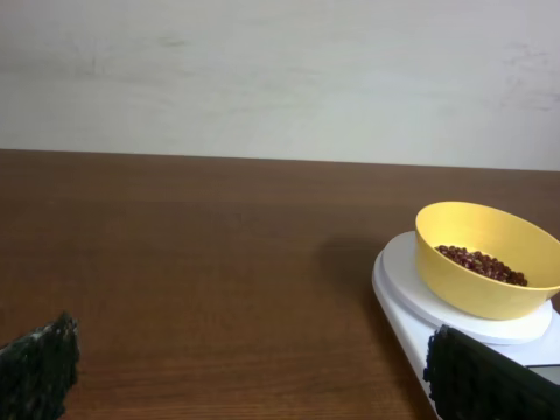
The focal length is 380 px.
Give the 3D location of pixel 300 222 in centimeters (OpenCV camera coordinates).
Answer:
(2.5, 1.5, 47.5)

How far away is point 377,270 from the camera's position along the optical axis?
369 mm

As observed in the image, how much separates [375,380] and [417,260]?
10.8 cm

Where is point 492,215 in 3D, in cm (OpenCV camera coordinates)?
(19.9, 0.5, 36.5)

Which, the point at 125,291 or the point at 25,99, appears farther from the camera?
the point at 25,99

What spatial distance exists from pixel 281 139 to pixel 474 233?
0.34 m

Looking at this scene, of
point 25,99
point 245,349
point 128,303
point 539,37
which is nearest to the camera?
point 245,349

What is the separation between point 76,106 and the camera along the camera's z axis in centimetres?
54.9

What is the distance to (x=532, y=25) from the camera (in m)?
0.59

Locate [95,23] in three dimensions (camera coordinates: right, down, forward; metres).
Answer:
(-0.252, -0.254, 0.500)

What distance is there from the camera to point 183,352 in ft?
0.95

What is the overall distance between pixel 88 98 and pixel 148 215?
0.771 ft

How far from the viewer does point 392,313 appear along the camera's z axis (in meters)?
0.33

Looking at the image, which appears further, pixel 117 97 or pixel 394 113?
pixel 394 113

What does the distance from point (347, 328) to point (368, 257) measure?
0.377 feet

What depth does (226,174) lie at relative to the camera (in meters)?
0.57

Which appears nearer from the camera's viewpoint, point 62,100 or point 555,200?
point 62,100

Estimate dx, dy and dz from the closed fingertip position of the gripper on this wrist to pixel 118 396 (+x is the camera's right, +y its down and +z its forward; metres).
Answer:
(-0.104, 0.093, 0.156)

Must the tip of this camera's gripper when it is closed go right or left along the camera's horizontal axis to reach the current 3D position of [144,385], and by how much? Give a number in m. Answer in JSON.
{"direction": "left", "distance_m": 0.090}

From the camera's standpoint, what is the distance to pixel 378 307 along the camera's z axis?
0.36 meters

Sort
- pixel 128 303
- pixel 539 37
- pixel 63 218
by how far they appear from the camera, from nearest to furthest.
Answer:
pixel 128 303 → pixel 63 218 → pixel 539 37

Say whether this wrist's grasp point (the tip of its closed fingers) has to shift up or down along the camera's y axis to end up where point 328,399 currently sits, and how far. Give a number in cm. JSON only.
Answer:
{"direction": "down", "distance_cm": 10.1}

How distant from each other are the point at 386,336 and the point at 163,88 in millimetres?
454

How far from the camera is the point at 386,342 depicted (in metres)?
0.32

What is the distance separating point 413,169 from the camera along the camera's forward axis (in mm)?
665

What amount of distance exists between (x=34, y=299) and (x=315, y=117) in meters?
0.46

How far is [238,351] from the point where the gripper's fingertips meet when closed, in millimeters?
217
